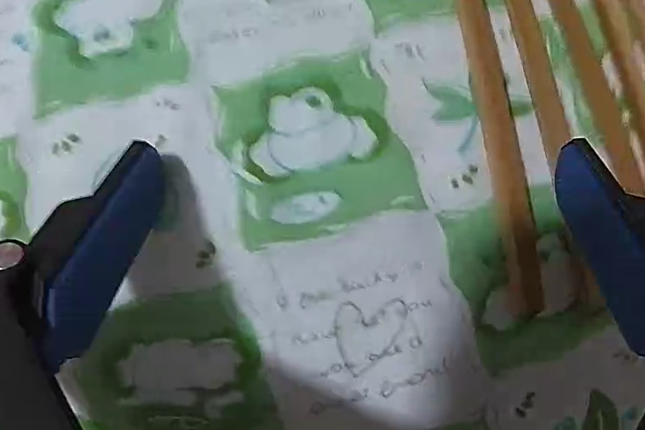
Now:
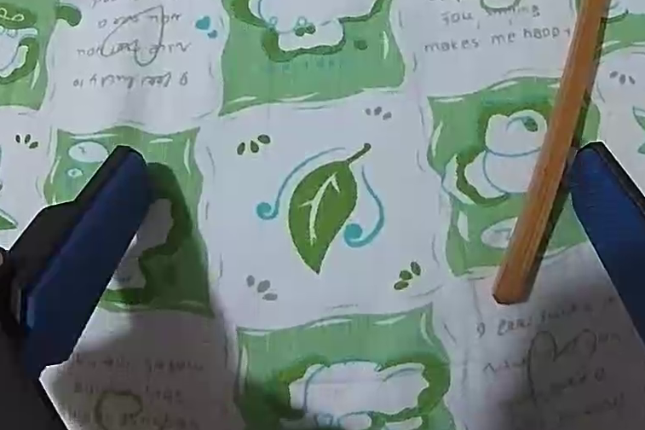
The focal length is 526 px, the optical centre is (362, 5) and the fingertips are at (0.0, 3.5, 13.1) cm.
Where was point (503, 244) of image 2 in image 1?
[293, 220]
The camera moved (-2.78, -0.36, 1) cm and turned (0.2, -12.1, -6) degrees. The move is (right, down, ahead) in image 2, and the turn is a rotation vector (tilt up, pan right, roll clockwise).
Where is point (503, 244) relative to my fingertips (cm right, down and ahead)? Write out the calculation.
Match in image 1: (293, 220)
Lens distortion: too large to triangulate
Depth by eye ≈ 10.4 cm
Right of the camera ≈ 3.1 cm
Down from the camera ≈ 5.2 cm
Offset = (right, down, depth) - fingertips = (3.1, 5.2, 10.4) - (0.0, 3.5, 13.1) = (3.1, 1.7, -2.7) cm
Would the fingertips close on that exact spot? maybe
